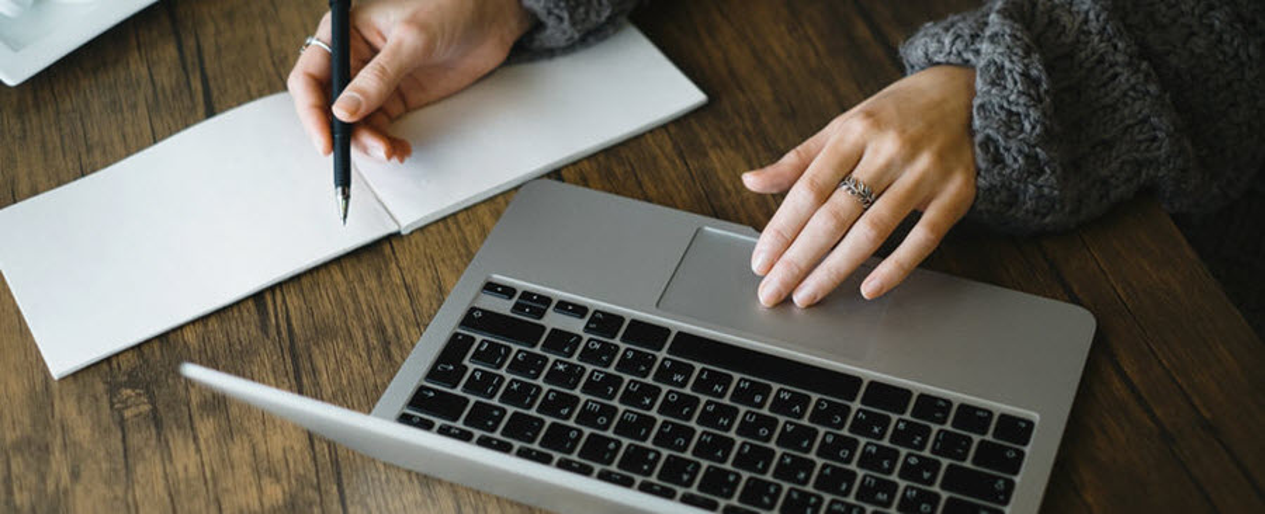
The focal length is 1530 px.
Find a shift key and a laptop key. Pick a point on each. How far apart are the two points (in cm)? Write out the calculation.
Shift key: at (502, 326), depth ~ 75.2 cm
Laptop key: at (765, 367), depth ~ 73.1 cm
Difference in the image plane ~ 12.8 cm
Depth difference = 75.2 - 73.1 = 2.1 cm
Total distance = sqrt(difference in the image plane**2 + depth difference**2) = sqrt(12.8**2 + 2.1**2) = 13.0 cm
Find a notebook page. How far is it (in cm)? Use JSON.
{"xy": [529, 124], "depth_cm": 86.5}
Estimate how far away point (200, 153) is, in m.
0.859
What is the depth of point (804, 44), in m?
0.903
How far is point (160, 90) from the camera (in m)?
0.902
